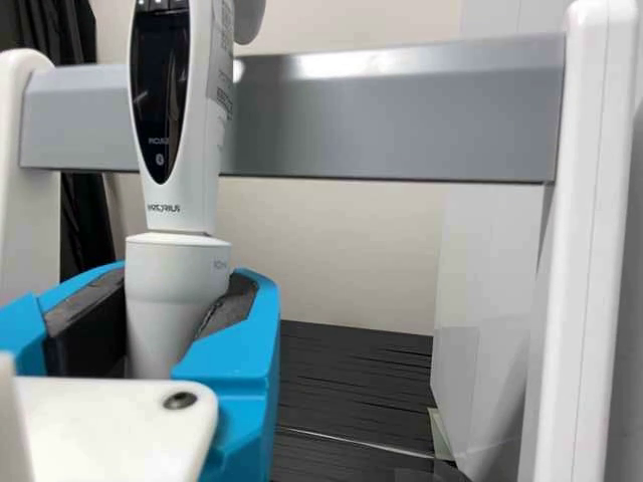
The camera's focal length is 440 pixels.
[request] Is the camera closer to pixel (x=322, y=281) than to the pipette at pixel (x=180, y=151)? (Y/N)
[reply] N
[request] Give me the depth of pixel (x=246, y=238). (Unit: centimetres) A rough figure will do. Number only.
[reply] 97
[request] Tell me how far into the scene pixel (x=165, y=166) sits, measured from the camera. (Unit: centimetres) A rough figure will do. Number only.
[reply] 11
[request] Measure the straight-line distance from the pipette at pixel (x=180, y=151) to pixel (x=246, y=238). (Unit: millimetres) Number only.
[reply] 867
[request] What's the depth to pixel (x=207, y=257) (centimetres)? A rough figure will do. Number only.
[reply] 11
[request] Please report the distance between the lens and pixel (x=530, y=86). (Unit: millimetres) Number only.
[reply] 153
